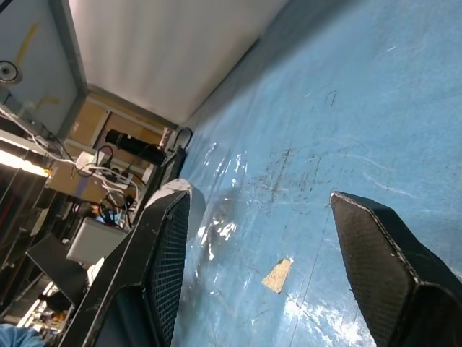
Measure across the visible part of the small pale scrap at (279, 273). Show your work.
Actual size: about 2.6 cm
Edge pixels: (270, 288), (289, 259)
Size in pixels = sqrt((289 - 270)^2 + (288 - 259)^2) = 35 px
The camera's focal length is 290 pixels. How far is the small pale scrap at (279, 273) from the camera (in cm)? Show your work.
Depth = focal length * actual size / size in pixels = 290 * 2.6 / 35 = 21.5 cm
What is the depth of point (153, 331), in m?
0.066
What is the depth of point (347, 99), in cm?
21.6
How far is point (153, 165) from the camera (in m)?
0.832
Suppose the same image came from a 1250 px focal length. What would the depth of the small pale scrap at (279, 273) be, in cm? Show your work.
Depth = focal length * actual size / size in pixels = 1250 * 2.6 / 35 = 92.9 cm
